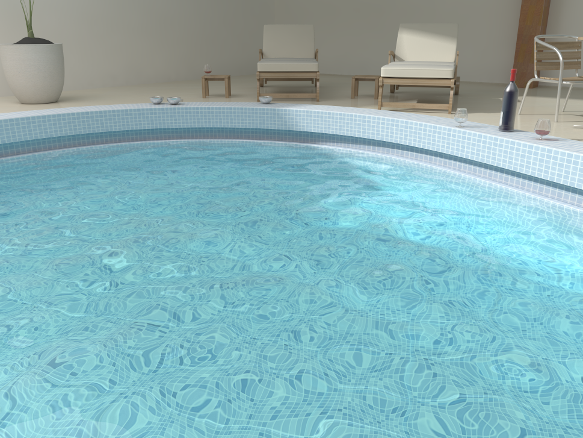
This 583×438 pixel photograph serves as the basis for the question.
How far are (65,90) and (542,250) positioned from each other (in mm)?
6666

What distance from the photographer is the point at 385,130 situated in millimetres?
4559

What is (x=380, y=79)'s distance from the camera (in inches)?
209

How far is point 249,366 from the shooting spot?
5.68 feet

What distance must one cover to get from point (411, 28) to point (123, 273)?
5408mm

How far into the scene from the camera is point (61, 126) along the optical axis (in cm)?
480

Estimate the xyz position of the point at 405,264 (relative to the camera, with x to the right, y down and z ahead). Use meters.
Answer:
(0.53, 0.21, 2.49)

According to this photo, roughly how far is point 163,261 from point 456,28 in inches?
210

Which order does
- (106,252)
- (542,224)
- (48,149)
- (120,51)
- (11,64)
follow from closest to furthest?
(106,252), (542,224), (48,149), (11,64), (120,51)

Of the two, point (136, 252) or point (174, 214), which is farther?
point (174, 214)

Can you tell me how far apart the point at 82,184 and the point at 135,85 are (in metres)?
4.67

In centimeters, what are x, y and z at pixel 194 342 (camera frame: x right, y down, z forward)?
(-34, 43, 186)

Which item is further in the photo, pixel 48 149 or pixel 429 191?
pixel 48 149

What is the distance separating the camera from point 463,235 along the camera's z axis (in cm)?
283

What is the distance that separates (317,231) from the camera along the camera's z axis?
2891 millimetres

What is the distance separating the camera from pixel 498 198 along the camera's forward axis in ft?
11.4

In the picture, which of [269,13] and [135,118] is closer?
[135,118]

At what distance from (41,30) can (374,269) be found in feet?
20.8

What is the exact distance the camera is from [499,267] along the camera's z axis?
2.45m

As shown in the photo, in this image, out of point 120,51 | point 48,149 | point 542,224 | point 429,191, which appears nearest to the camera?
point 542,224

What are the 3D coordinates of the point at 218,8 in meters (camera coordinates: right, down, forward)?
(-1.26, -3.63, 9.17)

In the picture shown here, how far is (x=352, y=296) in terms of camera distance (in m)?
2.19

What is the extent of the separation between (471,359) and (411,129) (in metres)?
2.88
